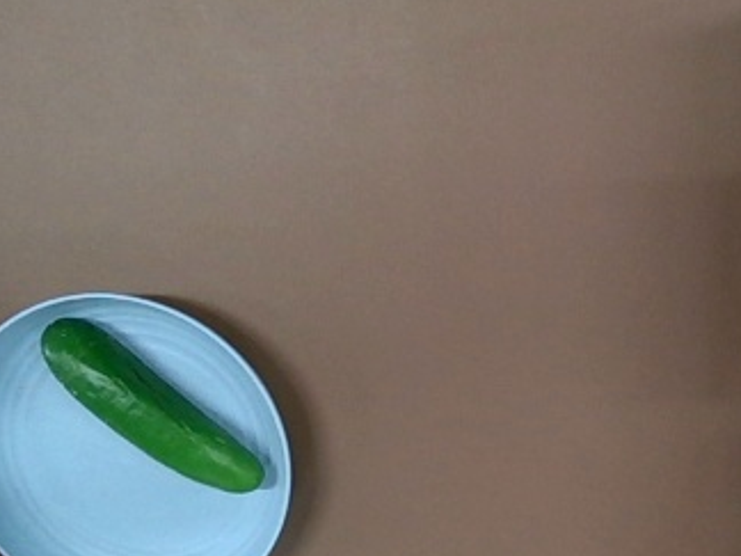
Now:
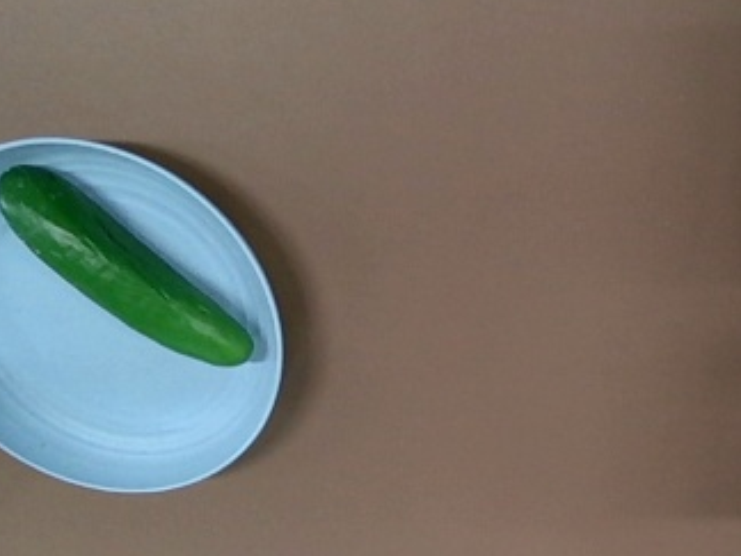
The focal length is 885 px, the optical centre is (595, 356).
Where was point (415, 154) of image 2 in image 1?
[410, 297]
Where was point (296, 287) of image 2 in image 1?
[304, 418]
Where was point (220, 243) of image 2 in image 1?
[237, 381]
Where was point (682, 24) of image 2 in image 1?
[640, 178]
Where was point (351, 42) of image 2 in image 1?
[354, 203]
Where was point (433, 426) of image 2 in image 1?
[430, 545]
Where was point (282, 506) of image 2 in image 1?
out of view
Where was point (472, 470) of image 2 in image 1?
out of view
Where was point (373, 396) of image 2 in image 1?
[374, 518]
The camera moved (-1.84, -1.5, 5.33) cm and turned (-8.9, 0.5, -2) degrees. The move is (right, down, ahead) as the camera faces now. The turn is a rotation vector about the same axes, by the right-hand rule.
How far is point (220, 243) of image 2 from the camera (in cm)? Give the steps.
In image 1: (237, 381)
Lens distortion: small
With the camera's turn undone = (237, 381) rotated by (8.9, -0.5, 2) degrees = (227, 230)
Shift in y = 230 - 243 = -13 px
Pixels from centre = 230 - 356 = -126 px
Depth = (focal length × move down - pixels from centre × move ahead) / shift = (885 × (-1.5) - (-126) × 5.33) / (-13) = (-1327.5 - (-671.58)) / (-13) = -655.92 / (-13) = 50.5 cm
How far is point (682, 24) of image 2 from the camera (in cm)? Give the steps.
In image 1: (640, 178)
Lens distortion: small
With the camera's turn undone = (640, 178) rotated by (8.9, -0.5, 2) degrees = (643, 31)
Shift in x = 643 - 682 = -39 px
Pixels from centre = 643 - 595 = 48 px
Depth = (focal length × move right - pixels from centre × move ahead) / shift = (885 × (-1.84) - 48 × 5.33) / (-39) = (-1628.4 - 255.84) / (-39) = -1884.24 / (-39) = 48.3 cm
